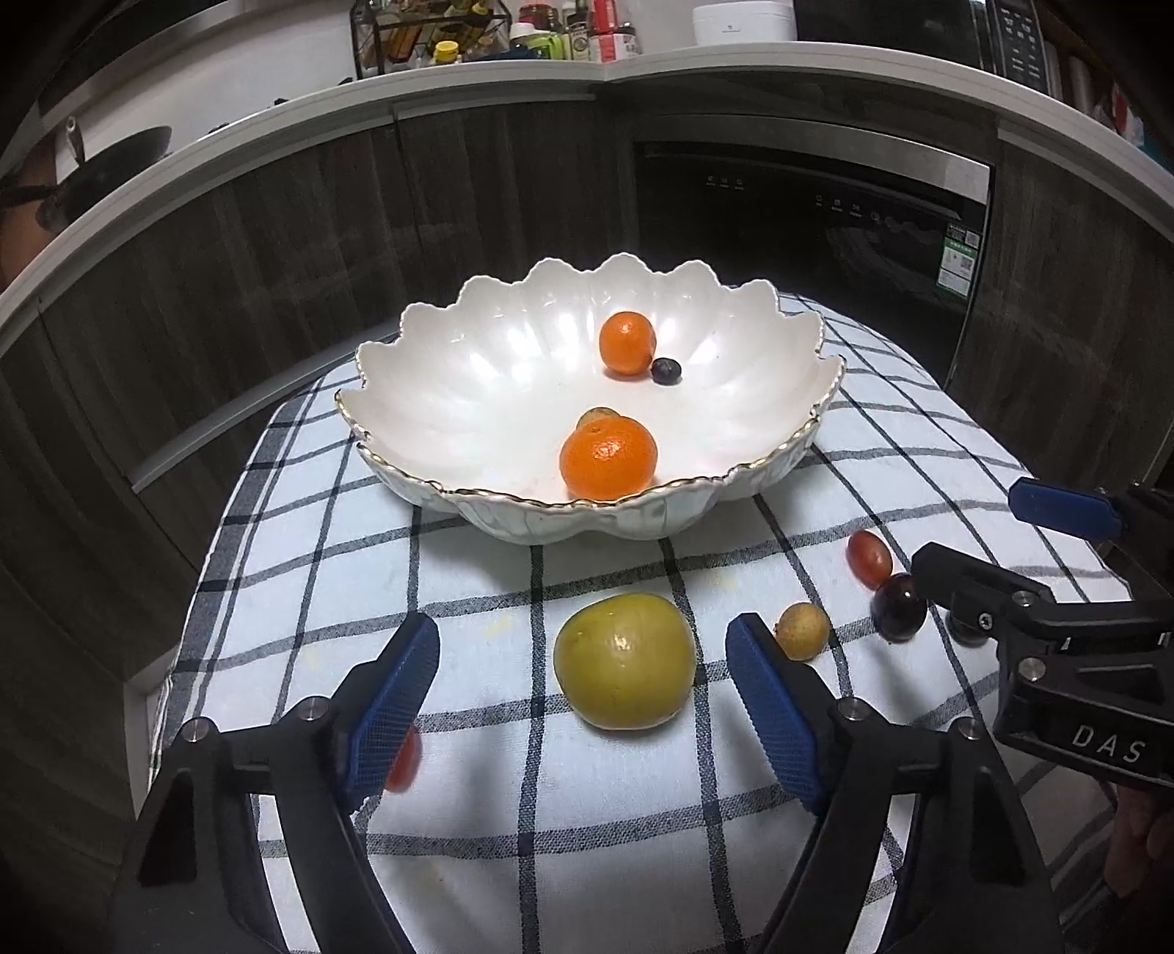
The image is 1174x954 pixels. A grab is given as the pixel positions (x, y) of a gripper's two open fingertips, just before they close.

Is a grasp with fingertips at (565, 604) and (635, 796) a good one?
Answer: Yes

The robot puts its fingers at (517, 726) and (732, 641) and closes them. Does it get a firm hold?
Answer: Yes

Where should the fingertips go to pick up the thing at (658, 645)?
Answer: [[528, 679], [719, 678]]

